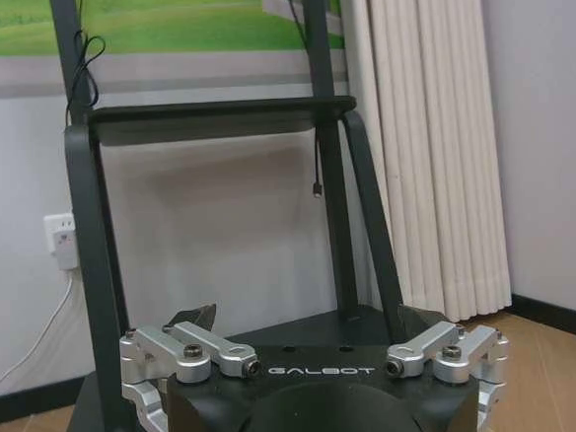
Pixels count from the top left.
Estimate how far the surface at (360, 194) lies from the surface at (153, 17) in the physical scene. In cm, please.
62.8cm
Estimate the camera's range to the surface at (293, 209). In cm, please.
102.3cm
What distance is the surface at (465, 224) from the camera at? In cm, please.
101.3cm
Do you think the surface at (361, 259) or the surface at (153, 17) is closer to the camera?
the surface at (153, 17)
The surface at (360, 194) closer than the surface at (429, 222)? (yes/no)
yes
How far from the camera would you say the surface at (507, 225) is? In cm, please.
107.2cm
